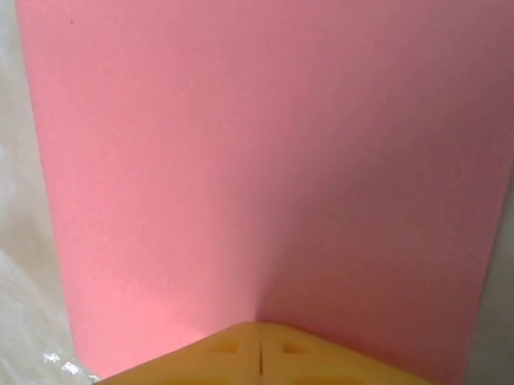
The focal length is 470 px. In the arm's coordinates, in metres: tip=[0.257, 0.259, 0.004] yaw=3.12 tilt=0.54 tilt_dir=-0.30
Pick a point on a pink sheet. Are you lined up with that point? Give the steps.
Pink sheet: at (281, 70)
Where the gripper would land: (265, 344)
Offset right in the image ≈ 0.004 m
Offset up in the image ≈ 0.055 m
Image right, in the arm's axes = (cos(yaw), sin(yaw)) = (cos(3.12), sin(3.12)) = (-1.000, 0.022)
Image up, in the arm's axes = (-sin(yaw), cos(yaw)) = (-0.022, -1.000)
Move = offset right × image right + offset up × image up = 0.004 × (-1.000, 0.022) + 0.055 × (-0.022, -1.000) = (-0.005, -0.055) m
Target = tip + move = (0.257, 0.259) + (-0.005, -0.055) = (0.252, 0.204) m
Length of the move = √((-0.005)² + (-0.055)²) = 0.055 m
Lined up (within 0.02 m)? 0.055 ≥ 0.02, so no
